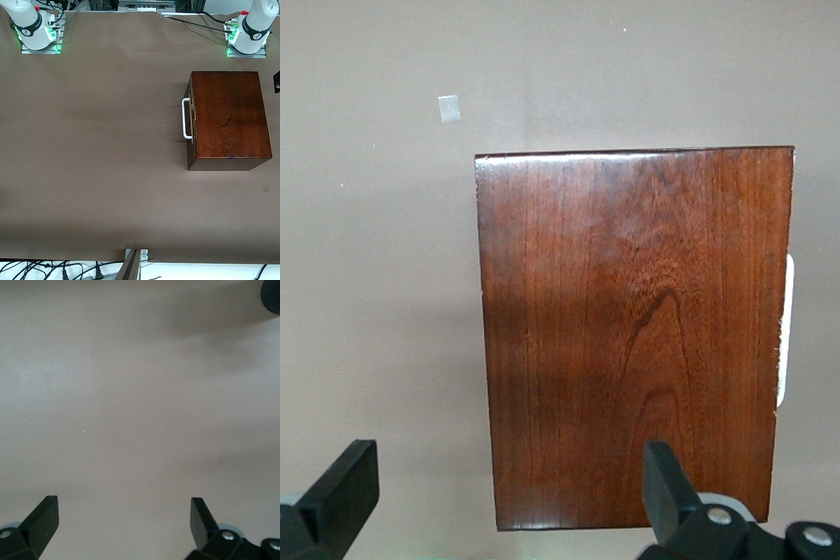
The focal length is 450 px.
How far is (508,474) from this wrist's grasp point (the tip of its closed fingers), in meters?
0.270

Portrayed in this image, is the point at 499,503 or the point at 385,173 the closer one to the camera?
the point at 499,503

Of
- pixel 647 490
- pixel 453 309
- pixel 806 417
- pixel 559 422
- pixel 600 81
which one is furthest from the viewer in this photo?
pixel 806 417

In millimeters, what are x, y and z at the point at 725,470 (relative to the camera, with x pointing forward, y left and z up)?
(414, -150, -174)

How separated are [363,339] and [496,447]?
29.0cm

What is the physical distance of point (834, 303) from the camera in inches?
24.04

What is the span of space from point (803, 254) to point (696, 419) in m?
0.316

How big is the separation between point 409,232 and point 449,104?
0.167m

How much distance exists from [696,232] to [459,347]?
0.358m

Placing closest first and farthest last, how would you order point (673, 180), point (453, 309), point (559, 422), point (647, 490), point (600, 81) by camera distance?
point (647, 490)
point (673, 180)
point (559, 422)
point (600, 81)
point (453, 309)

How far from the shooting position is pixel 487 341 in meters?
0.385

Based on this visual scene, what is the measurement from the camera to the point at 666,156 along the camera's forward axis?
1.199 ft

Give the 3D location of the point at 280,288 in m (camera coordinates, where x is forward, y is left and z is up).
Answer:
(0.576, 0.368, -0.011)

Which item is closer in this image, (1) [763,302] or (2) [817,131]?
(1) [763,302]

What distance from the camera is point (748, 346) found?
39.5 centimetres

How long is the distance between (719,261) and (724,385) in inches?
4.33

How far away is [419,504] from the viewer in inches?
25.08

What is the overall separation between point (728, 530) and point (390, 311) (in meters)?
0.553

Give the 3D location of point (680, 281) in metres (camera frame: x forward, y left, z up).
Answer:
(0.383, -0.101, -0.002)

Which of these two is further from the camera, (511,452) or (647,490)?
(511,452)

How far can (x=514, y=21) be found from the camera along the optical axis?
0.536 meters

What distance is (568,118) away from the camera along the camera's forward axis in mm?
557

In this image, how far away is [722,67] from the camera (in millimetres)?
555

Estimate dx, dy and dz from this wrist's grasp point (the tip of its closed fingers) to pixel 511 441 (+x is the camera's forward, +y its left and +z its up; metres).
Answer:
(0.238, 0.026, -0.081)

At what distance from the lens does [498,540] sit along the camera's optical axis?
2.136ft

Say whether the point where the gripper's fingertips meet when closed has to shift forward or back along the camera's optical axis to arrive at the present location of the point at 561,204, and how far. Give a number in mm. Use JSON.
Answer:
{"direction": "forward", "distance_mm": 204}

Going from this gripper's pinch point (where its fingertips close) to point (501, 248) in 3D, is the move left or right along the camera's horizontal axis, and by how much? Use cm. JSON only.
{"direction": "left", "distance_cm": 3.0}
